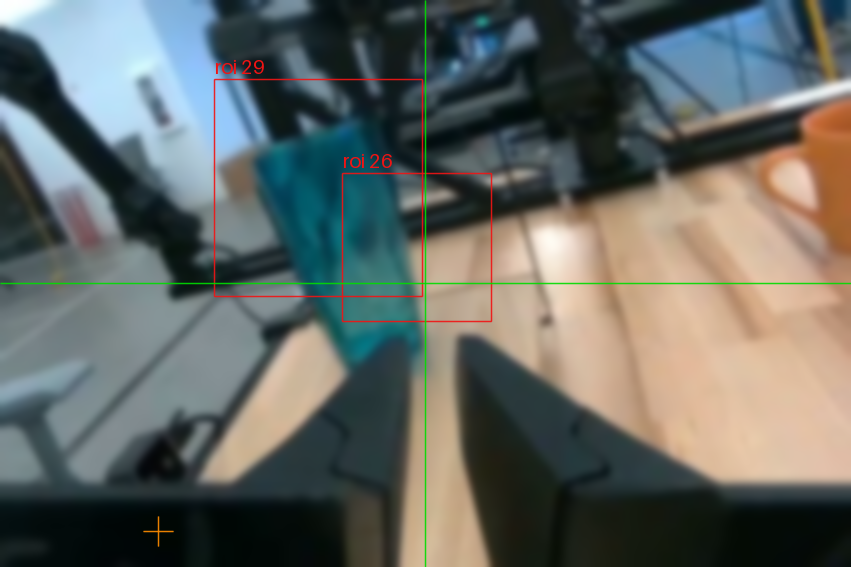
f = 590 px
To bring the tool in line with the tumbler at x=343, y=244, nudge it left.
